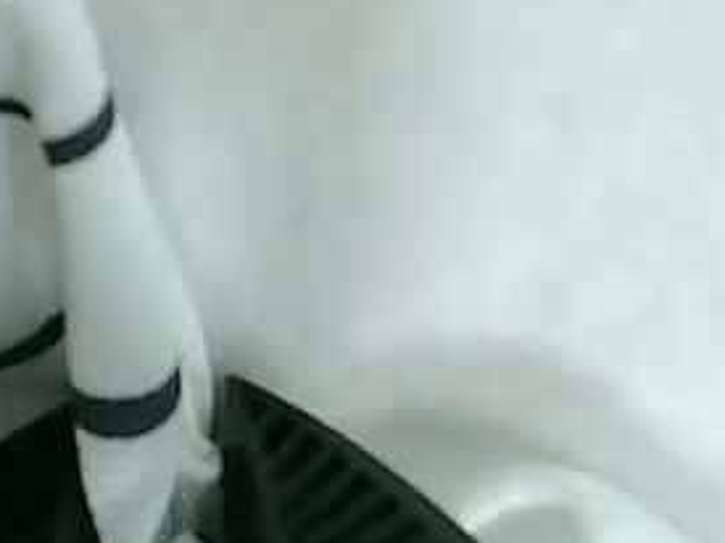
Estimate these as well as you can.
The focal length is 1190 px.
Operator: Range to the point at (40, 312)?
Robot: Roughly 11.1 cm from the viewpoint.
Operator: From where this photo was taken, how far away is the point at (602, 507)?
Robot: The point at (602, 507) sits about 11.9 cm away.
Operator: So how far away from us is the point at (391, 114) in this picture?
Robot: 9.8 cm or so.
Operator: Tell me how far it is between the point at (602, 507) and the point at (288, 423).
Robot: Approximately 3.2 cm.
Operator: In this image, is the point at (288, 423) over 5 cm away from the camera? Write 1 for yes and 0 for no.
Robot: 1
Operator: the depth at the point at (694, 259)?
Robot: About 10.5 cm.
